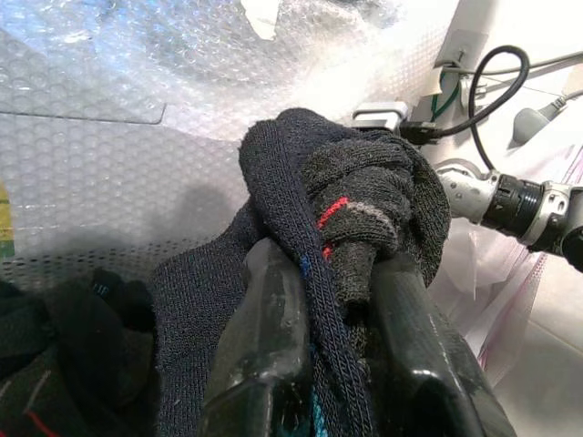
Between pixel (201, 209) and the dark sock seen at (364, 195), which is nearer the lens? the dark sock seen at (364, 195)
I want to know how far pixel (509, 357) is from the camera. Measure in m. around 0.516 meters
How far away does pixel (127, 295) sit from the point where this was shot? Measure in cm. around 25.9 centimeters
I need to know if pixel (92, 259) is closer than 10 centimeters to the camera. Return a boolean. false
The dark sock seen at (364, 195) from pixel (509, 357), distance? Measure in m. around 0.553 meters
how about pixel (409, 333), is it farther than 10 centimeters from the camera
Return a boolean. false
